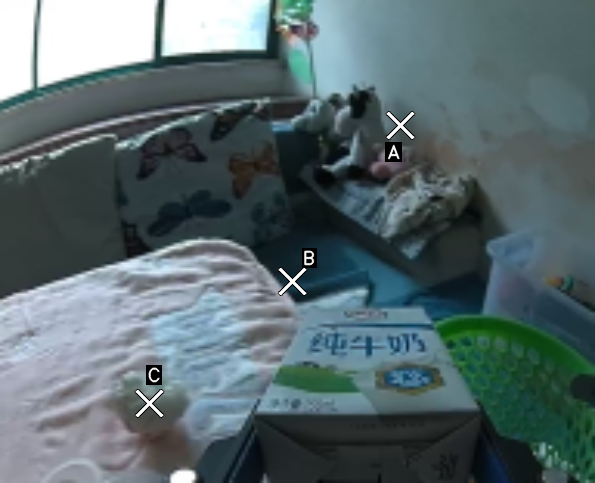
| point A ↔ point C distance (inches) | 49.4 |
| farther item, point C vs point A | point A |
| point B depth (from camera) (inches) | 39.8 |
